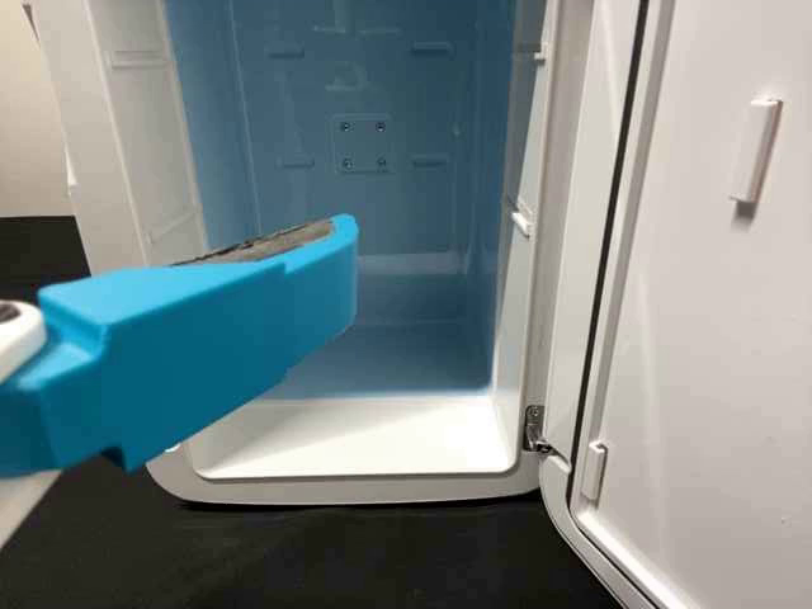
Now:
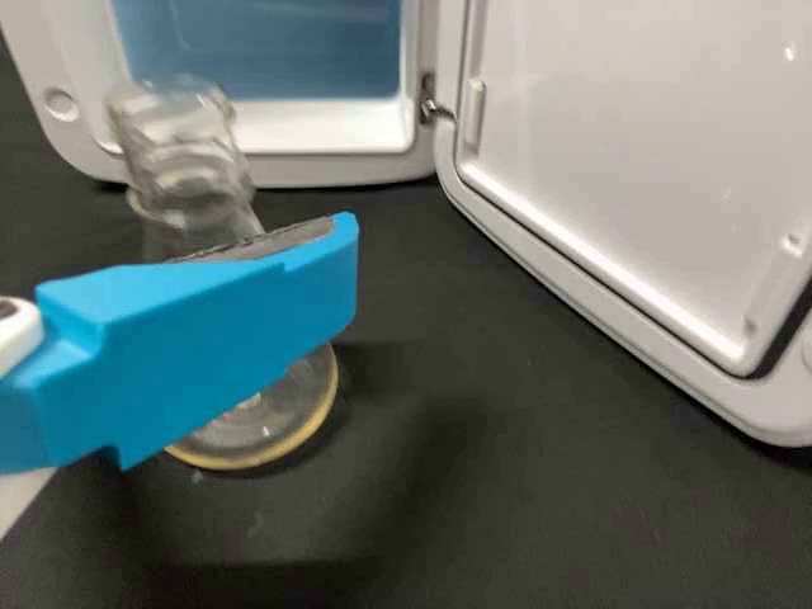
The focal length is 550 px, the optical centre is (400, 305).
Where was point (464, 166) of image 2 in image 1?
[581, 515]
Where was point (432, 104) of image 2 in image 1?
[539, 438]
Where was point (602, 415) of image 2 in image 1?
out of view
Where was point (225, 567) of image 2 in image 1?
out of view
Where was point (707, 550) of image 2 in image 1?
out of view
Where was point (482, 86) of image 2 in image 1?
[604, 449]
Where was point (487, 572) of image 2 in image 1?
out of view
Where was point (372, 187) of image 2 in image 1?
[469, 501]
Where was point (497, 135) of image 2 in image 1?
[624, 500]
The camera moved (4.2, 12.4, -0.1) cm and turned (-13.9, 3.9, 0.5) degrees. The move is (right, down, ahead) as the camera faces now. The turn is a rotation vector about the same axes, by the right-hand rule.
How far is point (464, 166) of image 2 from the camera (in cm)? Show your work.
In image 1: (581, 515)
Lens distortion: small
With the camera's turn undone = (581, 515) rotated by (13.9, -3.9, -0.5) degrees = (532, 369)
Disparity in y = 369 - 166 = 203 px
Pixels from centre = 369 - 305 = 64 px
Depth = (focal length * move down - pixels from centre * move ahead) / disparity = (550 * 12.4 - 64 * (-0.1)) / 203 = (6820 - (-6.4)) / 203 = 6826.4 / 203 = 33.6 cm
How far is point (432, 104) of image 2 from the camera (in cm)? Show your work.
In image 1: (539, 438)
Lens distortion: small
With the camera's turn undone = (539, 438) rotated by (13.9, -3.9, -0.5) degrees = (497, 300)
Disparity in y = 300 - 104 = 196 px
Pixels from centre = 300 - 305 = -5 px
Depth = (focal length * move down - pixels from centre * move ahead) / disparity = (550 * 12.4 - (-5) * (-0.1)) / 196 = (6820 - 0.5) / 196 = 6819.5 / 196 = 34.8 cm
